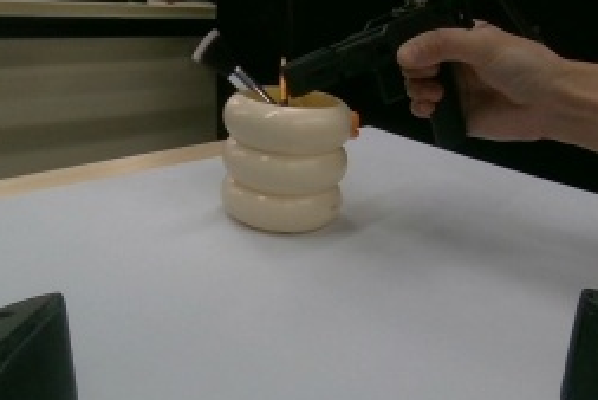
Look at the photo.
Question: Check whether the width of the cream ringed pot is under 2 in. Write 1 for yes and 0 for no.
Answer: 0

Question: If you stretched a string from the black-handled makeup brush at (213,55) straight to the cream ringed pot at (282,150), how long would it be, in inches? Just the number.
Answer: 3.5

